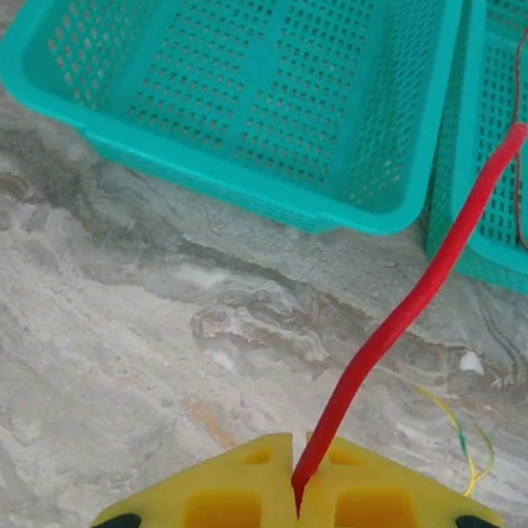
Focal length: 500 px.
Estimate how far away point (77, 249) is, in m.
0.358
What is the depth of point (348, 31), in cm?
47.8
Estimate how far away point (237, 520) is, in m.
0.072
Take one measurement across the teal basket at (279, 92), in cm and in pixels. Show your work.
True span ~ 26.4 cm
Edge pixels: (21, 100), (442, 100)
Apparent span = 442 - 21 = 421 px
